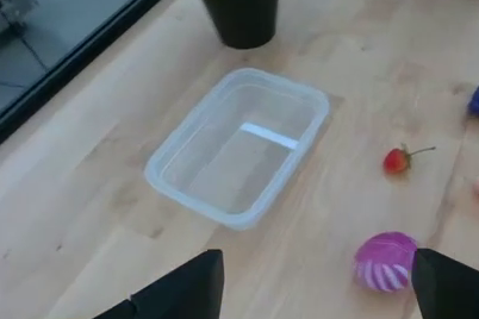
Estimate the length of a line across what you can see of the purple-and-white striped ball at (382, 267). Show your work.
Real size ~ 4.8 cm
Opposite edges: (378, 289), (390, 232)
Apparent size = sqrt((390 - 378)**2 + (289 - 232)**2) = 58 px
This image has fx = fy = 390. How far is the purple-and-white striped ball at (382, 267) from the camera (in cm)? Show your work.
Distance from the camera = focal length * real size / apparent size = 390 * 4.8 / 58 = 32.3 cm
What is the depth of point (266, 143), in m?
0.430
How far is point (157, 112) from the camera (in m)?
0.470
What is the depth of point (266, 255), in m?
0.358
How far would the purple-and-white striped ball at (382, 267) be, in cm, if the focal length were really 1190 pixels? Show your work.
Distance from the camera = focal length * real size / apparent size = 1190 * 4.8 / 58 = 98.5 cm
